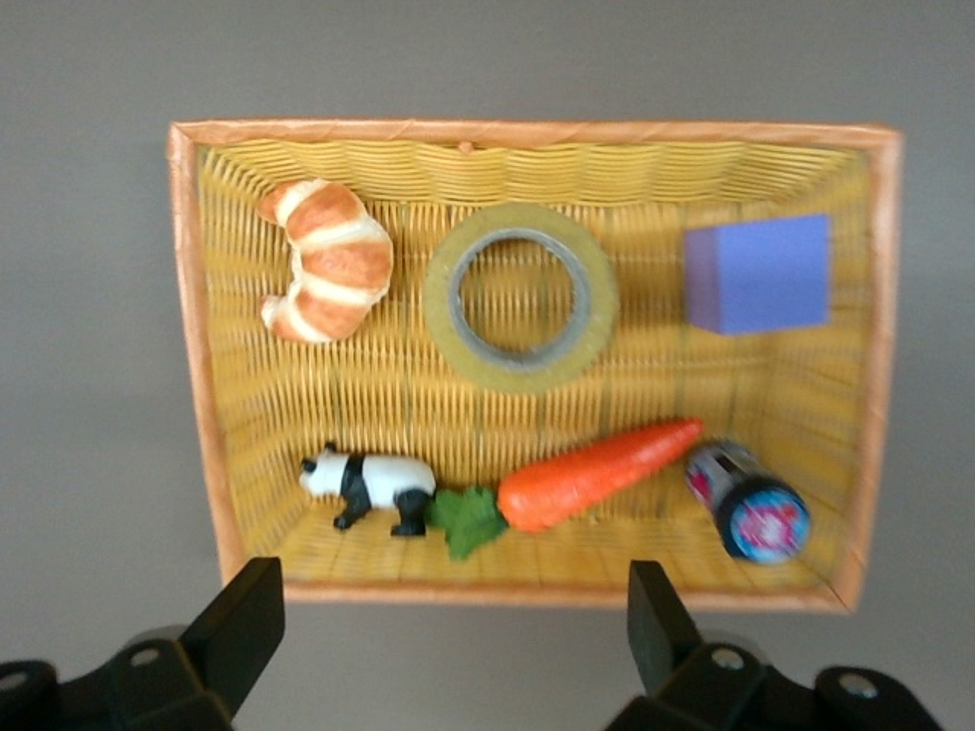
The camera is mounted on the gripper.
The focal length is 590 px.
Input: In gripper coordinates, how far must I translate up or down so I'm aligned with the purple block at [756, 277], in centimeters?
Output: 9.9 up
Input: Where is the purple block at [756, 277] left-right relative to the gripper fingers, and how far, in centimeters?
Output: 15.4 right
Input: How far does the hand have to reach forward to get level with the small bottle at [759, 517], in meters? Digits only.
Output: 0.158
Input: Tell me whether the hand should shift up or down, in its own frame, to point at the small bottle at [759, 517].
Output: down
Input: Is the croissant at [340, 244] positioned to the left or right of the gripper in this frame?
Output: left
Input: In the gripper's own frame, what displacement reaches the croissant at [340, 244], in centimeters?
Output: 7.6 left; 11.9 up; 18.2 forward
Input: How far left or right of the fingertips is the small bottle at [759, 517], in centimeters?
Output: 15.7 right
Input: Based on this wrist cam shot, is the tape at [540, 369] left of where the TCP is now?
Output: No
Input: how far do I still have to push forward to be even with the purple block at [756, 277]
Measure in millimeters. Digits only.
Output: 166
